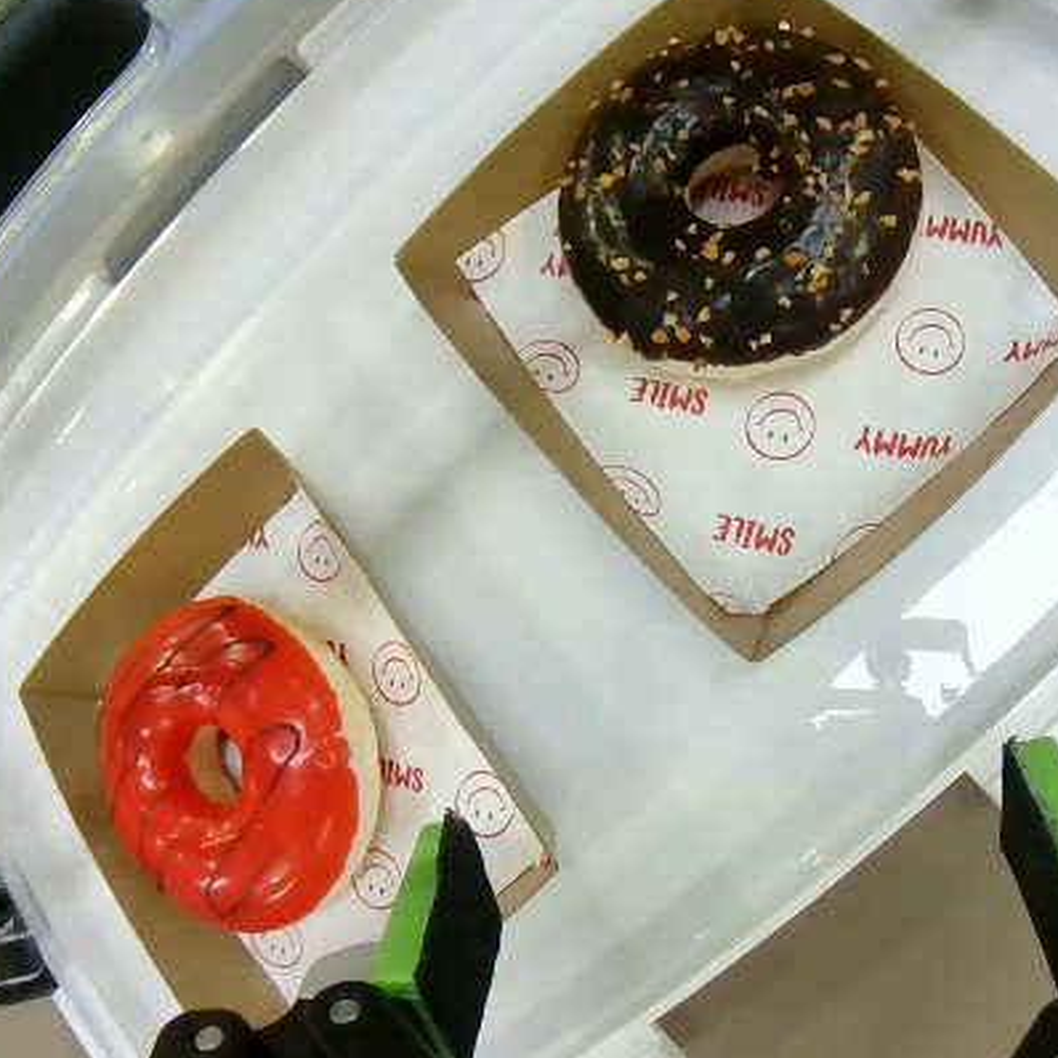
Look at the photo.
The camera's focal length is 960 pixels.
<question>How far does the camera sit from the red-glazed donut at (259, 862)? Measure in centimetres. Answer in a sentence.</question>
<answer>The camera is separated from the red-glazed donut at (259, 862) by 23 centimetres.</answer>
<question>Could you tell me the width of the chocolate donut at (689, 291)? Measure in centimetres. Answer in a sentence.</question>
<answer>A gripper closing on the chocolate donut at (689, 291) needs an opening of about 9 centimetres.</answer>
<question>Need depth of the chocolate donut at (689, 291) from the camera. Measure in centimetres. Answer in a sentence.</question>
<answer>The camera is separated from the chocolate donut at (689, 291) by 22 centimetres.</answer>
